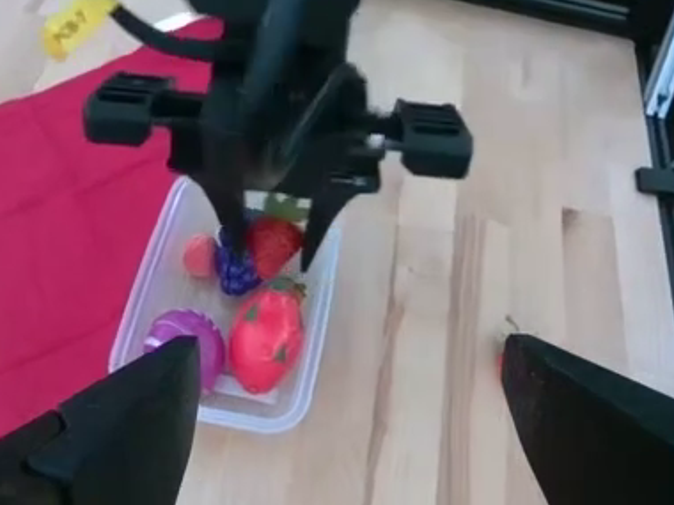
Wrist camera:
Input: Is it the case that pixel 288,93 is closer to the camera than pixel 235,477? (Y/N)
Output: Y.
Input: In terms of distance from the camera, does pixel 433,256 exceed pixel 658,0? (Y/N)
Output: N.
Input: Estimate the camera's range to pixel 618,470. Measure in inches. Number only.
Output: 3.0
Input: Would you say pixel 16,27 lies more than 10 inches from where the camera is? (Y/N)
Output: Y.
